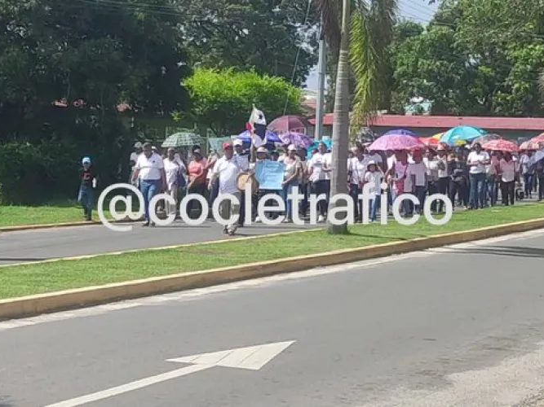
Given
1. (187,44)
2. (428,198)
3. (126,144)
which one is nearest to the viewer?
(428,198)

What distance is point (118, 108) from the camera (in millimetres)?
32234

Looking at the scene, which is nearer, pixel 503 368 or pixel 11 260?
pixel 503 368

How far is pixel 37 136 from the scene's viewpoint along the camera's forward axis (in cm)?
3116

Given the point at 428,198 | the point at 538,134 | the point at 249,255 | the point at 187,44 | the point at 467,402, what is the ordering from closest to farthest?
the point at 467,402 < the point at 249,255 < the point at 428,198 < the point at 538,134 < the point at 187,44

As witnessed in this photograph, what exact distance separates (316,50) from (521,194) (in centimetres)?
2731

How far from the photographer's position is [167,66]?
32.4 meters

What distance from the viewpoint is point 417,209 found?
22506mm

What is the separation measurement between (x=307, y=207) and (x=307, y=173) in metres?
0.99

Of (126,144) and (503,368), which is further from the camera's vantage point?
(126,144)

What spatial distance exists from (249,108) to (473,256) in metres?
31.9

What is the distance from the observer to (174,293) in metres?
11.8

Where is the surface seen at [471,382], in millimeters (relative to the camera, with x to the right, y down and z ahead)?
(1569, 1418, 7605)

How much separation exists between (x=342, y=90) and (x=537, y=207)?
10.3m

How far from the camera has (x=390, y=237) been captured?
17369 mm

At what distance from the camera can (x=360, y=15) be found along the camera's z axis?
17511 millimetres

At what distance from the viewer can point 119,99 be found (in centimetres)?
3050

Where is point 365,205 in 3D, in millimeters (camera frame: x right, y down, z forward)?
(2031, 44, 20900)

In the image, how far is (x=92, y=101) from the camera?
30407 millimetres

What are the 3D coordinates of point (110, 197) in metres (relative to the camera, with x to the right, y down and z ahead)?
(-4.86, -0.18, 29.05)

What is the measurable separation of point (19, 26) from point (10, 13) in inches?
22.9

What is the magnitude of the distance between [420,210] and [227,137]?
19.0 metres

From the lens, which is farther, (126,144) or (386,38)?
(126,144)
